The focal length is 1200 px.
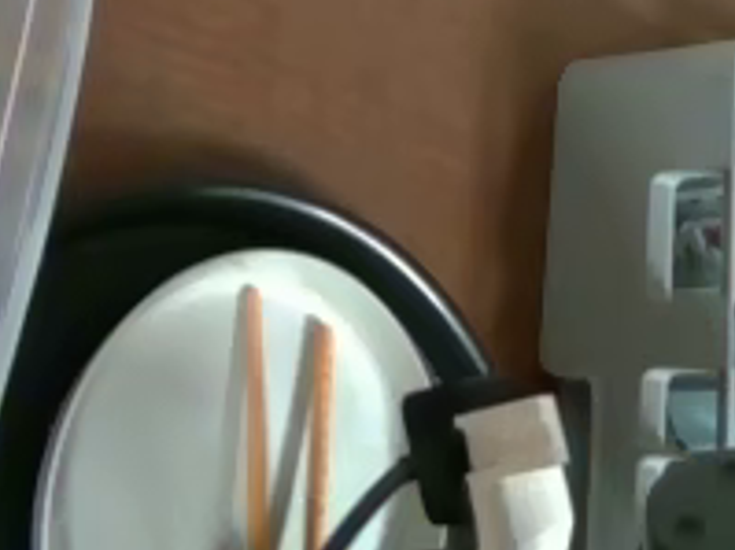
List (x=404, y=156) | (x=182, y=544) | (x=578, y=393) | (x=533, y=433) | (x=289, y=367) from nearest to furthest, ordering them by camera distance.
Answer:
(x=533, y=433) < (x=182, y=544) < (x=289, y=367) < (x=404, y=156) < (x=578, y=393)

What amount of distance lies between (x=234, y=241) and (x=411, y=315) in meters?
0.095

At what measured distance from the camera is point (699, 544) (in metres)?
0.280

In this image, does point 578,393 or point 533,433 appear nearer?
point 533,433

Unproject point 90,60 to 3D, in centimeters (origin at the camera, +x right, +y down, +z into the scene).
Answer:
(-9.5, -7.5, 42.3)

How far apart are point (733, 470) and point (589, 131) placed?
1.094 feet

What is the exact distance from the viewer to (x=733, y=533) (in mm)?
282

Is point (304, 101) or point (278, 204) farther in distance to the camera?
point (304, 101)

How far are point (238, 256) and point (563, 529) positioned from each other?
0.492 feet

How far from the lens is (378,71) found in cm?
53.1

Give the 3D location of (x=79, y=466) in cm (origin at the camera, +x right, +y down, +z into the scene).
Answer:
(-9.3, 6.2, 40.5)

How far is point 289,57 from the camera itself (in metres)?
0.492

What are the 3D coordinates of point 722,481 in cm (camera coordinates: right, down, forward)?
(9.0, 5.2, 30.0)

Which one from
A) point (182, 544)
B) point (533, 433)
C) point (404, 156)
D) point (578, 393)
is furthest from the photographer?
point (578, 393)

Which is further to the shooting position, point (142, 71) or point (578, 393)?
point (578, 393)

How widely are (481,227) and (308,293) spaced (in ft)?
0.445

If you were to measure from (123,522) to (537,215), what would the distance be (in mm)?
281

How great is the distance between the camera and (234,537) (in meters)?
0.450

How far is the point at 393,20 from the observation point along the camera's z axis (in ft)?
1.770

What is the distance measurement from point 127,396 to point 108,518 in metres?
0.041

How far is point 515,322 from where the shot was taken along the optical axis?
591 mm

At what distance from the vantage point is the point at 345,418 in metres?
0.491

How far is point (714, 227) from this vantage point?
560 millimetres
